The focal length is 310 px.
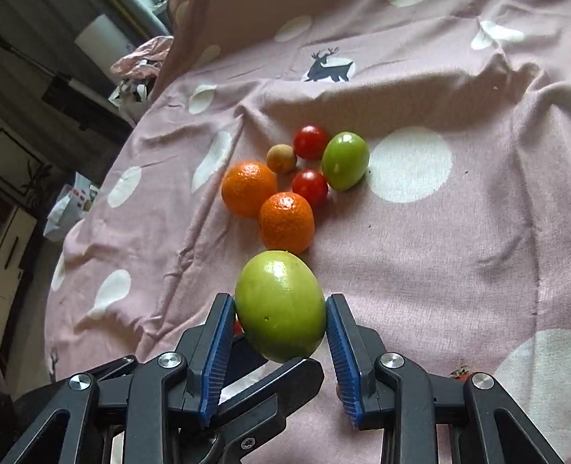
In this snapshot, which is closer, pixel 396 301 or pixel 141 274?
pixel 396 301

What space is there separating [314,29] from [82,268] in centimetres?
48.3

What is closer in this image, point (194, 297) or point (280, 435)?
point (280, 435)

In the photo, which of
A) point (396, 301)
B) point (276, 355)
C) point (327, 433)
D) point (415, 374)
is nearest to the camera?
point (415, 374)

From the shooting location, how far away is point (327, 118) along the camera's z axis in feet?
0.858

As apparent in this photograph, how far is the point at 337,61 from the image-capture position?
330 millimetres

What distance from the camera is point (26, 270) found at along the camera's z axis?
1464 millimetres

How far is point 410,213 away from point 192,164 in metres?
0.255

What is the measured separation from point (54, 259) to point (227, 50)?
1.582 meters

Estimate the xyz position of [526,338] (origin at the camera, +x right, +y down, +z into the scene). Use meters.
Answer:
(0.124, 0.055, 0.117)

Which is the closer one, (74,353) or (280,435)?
(280,435)

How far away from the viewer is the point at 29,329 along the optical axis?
124.0 cm

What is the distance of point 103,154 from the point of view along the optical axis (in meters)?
1.710

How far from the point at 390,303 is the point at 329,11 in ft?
1.445

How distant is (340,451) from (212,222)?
200 mm

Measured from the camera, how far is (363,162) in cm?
21.9

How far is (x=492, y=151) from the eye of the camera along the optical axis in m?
0.179

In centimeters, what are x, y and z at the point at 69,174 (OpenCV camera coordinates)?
(-161.5, -41.8, 188.9)

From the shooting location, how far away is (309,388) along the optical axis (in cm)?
10.3

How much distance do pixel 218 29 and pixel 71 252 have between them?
49.4cm

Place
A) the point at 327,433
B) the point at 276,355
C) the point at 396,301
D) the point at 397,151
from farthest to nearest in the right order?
the point at 397,151 → the point at 396,301 → the point at 327,433 → the point at 276,355

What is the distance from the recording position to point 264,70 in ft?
1.303

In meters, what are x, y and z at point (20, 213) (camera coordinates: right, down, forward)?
(-1.717, -0.102, 1.476)
